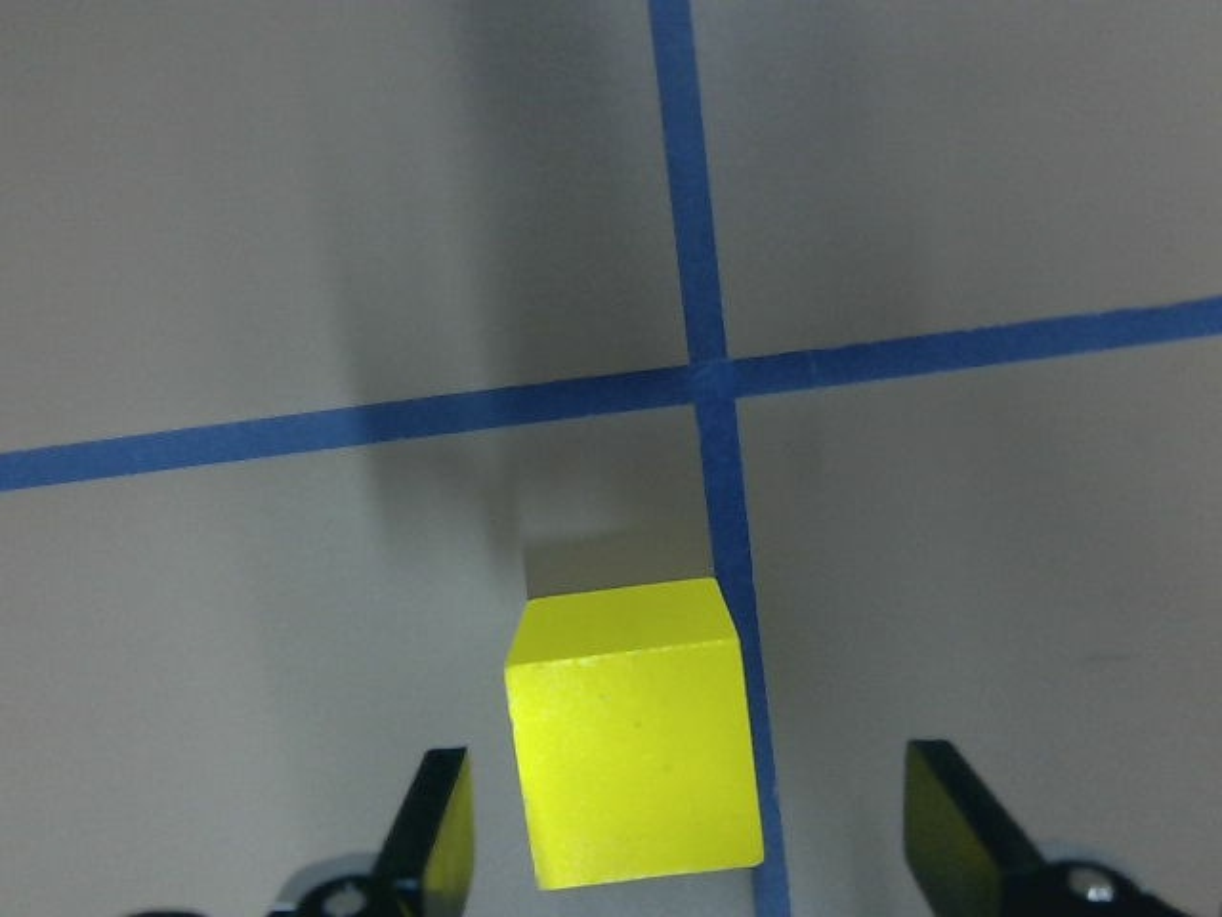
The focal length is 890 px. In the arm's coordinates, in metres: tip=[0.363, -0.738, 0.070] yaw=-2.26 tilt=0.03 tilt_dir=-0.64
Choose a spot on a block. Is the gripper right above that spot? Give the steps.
Block: at (625, 688)
Going straight down, the gripper lands at: (677, 728)
Error right in the picture ≈ -0.010 m
Error up in the picture ≈ 0.010 m
Picture right, in the arm's axes = (cos(yaw), sin(yaw)) = (cos(-2.26), sin(-2.26)) = (-0.636, -0.772)
Picture up, in the arm's axes = (-sin(yaw), cos(yaw)) = (0.772, -0.636)
Move = error right × picture right + error up × picture up = -0.010 × (-0.636, -0.772) + 0.010 × (0.772, -0.636) = (0.014, 0.001) m
Target = tip + move = (0.363, -0.738) + (0.014, 0.001) = (0.377, -0.737) m
Distance to move = √(0.014² + 0.001²) = 0.014 m
Lined up (within 0.02 m)? 0.014 < 0.02, so yes
